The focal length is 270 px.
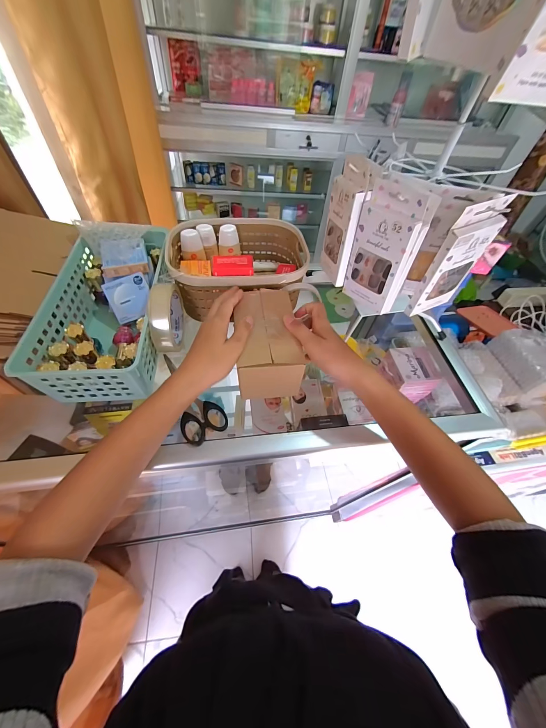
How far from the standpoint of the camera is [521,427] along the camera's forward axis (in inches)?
23.13

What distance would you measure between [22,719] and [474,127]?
237.2cm

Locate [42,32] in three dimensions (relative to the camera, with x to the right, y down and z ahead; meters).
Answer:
(-0.491, -0.708, 0.575)

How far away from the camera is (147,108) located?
1061 mm

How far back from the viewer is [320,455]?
4.191 ft

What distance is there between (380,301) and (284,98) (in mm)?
1596

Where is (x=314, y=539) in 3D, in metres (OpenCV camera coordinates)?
(0.177, 0.750, 1.154)

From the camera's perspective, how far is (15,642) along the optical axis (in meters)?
0.19

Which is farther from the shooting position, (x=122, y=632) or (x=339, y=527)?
(x=339, y=527)

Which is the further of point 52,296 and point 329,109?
point 329,109

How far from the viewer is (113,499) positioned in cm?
26.0

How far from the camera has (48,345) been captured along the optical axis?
0.34 m

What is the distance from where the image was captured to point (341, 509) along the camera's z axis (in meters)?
1.06

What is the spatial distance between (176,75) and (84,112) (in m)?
1.04

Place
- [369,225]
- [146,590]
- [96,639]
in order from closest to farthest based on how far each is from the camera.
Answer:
1. [369,225]
2. [96,639]
3. [146,590]

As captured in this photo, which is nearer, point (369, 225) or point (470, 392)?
point (369, 225)

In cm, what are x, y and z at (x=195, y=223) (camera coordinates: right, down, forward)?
(-12.8, -23.0, 44.3)

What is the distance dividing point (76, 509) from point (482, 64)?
0.51 m

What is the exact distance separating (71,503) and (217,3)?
1924 mm

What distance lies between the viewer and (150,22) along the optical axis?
4.042 ft

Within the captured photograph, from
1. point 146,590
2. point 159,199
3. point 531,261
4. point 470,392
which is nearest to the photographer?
point 470,392

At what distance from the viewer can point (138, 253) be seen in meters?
0.42

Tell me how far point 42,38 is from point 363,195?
83.0cm
